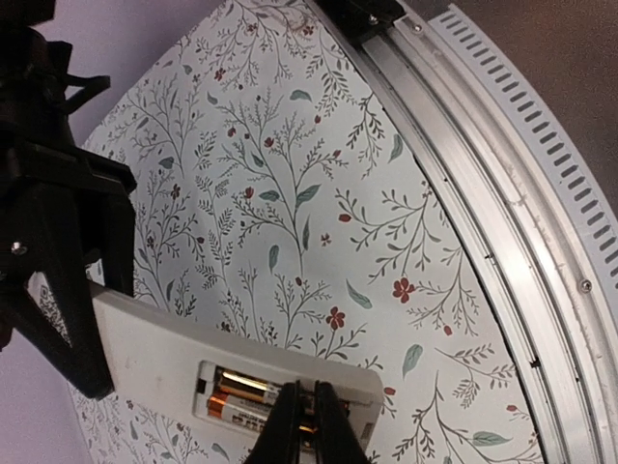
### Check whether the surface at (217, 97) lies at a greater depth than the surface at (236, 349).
yes

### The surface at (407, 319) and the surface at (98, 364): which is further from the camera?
the surface at (407, 319)

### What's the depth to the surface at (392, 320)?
approx. 10.0 inches

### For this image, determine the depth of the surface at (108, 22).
approx. 16.0 inches

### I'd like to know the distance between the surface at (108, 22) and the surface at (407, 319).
approx. 23.7 inches

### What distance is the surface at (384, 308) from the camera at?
approx. 10.2 inches

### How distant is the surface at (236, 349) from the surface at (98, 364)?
approx. 2.2 inches

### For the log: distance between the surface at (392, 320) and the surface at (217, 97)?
approx. 12.8 inches

